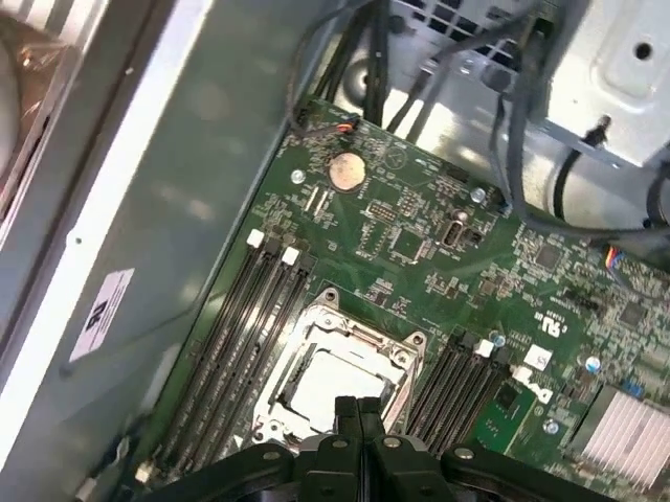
Checking: how far is the cpu near (328, 381) from my camera right now? Round it. 23cm
Say the depth of the point at (151, 192). Round it. 12cm
How far is the point at (668, 149) to the cpu near (328, 381)? Round it. 23cm
how far away is the point at (532, 459) from the point at (282, 167)
Round it. 22cm
I want the one farther from the camera, the point at (532, 459) or the point at (85, 69). The point at (532, 459)
Please verify whether the lens is less than 10cm from the point at (282, 167). (yes/no) No
